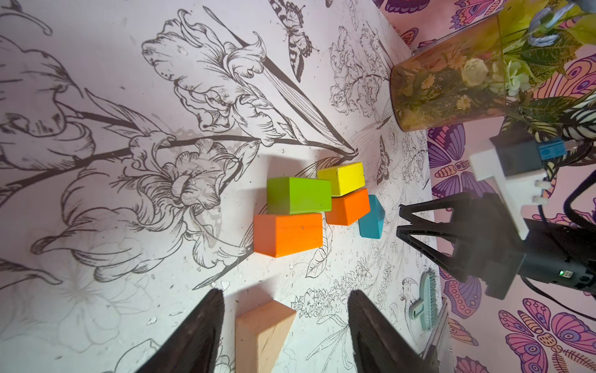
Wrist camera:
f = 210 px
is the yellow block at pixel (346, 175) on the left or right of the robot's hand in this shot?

right

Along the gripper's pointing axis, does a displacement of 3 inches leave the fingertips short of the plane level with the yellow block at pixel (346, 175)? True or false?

True.

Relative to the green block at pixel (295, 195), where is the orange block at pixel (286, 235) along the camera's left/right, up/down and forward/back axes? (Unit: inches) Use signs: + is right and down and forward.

[-0.3, 1.2, -0.4]

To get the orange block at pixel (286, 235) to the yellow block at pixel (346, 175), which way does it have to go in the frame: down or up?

up

